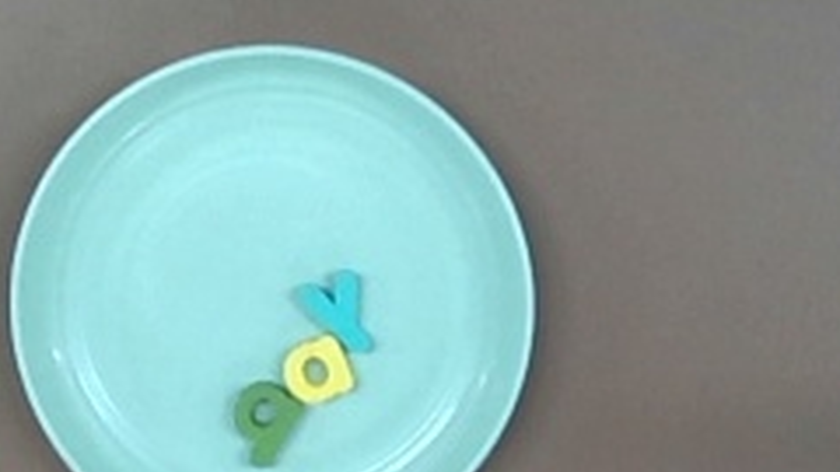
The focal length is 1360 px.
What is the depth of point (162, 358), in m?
0.540
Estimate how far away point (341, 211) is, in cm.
52.6
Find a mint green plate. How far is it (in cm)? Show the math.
Position in the image: (250, 173)
Opposite edges: (12, 304), (533, 304)
Apparent size = 533 − 12 = 521 px
Real size ≈ 19.9 cm
Distance = focal length × real size ÷ apparent size = 1360 × 19.9 ÷ 521 = 51.9 cm
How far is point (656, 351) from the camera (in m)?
0.543
